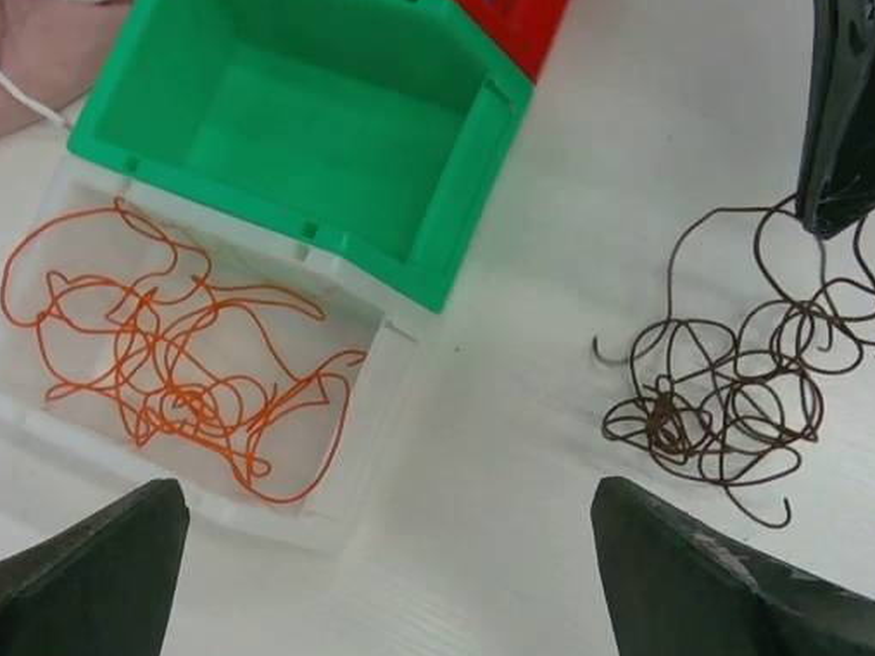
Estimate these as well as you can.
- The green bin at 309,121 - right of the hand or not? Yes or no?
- No
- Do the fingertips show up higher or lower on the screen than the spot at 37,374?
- Lower
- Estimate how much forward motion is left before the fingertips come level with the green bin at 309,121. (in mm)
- Roughly 290 millimeters
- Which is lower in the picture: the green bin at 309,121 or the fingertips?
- The fingertips
